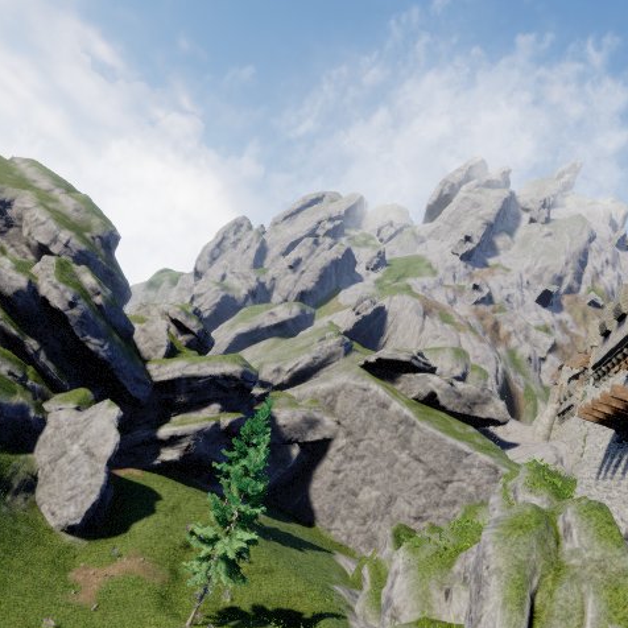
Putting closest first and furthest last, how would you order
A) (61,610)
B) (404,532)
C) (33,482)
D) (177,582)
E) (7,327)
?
(61,610) → (177,582) → (33,482) → (7,327) → (404,532)

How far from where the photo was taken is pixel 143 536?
32977mm

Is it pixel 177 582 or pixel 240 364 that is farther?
pixel 240 364

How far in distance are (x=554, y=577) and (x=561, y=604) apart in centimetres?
79

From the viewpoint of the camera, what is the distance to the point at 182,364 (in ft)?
145

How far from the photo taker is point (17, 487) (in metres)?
31.3

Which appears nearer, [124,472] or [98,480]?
[98,480]

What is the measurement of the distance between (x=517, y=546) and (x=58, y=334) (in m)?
39.4

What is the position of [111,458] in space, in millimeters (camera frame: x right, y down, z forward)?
(-15814, 11054, 33157)

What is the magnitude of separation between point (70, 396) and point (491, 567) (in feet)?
121

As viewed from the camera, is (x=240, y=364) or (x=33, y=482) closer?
(x=33, y=482)

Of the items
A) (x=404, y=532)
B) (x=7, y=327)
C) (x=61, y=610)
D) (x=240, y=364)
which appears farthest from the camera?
(x=240, y=364)

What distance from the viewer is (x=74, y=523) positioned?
3060 cm

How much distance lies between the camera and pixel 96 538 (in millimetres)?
31416

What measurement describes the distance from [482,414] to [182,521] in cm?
3909

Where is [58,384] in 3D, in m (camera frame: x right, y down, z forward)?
(-23.43, 6.33, 38.13)

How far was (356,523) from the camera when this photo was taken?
48659 millimetres

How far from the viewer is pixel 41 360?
122 feet

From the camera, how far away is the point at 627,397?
17683 millimetres

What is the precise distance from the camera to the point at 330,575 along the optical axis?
1505 inches

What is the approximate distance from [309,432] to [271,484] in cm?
737

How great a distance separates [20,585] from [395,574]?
2098cm

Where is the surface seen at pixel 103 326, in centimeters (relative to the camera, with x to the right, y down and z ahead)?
(-2011, 108, 3936)
